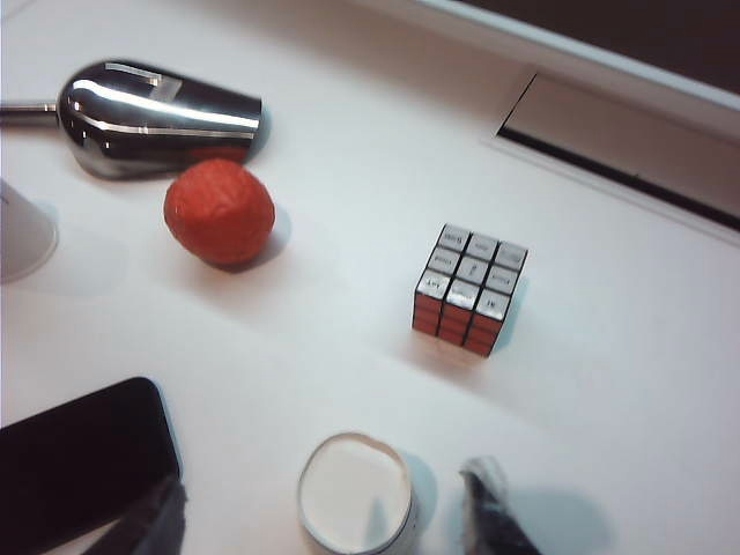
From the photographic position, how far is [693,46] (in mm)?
450

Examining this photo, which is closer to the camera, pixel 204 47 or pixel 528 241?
pixel 528 241

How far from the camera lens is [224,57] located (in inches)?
20.60

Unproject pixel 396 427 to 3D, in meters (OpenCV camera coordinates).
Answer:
(0.013, 0.098, 0.342)

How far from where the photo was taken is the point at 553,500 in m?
0.320

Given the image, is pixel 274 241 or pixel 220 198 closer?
pixel 220 198

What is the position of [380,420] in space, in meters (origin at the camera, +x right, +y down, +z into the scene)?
(0.003, 0.094, 0.344)

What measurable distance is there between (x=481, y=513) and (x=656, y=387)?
12.50 inches

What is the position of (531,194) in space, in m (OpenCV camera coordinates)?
(0.128, -0.067, 0.435)

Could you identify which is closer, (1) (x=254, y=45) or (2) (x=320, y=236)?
(2) (x=320, y=236)

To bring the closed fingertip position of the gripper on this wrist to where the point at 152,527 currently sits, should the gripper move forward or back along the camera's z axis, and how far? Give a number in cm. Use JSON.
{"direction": "back", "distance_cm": 1.7}

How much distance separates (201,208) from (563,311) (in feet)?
0.863

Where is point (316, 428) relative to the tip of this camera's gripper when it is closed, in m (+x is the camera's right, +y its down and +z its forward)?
(-0.030, 0.062, 0.246)

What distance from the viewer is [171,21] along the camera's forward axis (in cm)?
55.1

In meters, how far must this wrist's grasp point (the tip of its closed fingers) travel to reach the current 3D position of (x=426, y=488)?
0.249

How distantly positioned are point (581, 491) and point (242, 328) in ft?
0.807

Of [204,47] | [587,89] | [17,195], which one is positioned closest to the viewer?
[17,195]

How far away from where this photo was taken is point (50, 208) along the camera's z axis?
17.00 inches

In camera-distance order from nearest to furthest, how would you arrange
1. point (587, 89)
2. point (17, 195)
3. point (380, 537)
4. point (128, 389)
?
point (380, 537) < point (128, 389) < point (17, 195) < point (587, 89)

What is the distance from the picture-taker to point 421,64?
51.6 centimetres

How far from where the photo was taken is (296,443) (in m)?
0.337

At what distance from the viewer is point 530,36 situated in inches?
21.01

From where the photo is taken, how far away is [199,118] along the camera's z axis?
1.437 ft

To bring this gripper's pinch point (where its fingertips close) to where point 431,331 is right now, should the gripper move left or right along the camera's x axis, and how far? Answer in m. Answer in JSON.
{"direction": "right", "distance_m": 0.047}

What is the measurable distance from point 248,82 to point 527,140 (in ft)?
0.877

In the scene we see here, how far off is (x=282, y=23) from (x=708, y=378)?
1.640 feet

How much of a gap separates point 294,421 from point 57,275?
0.716ft
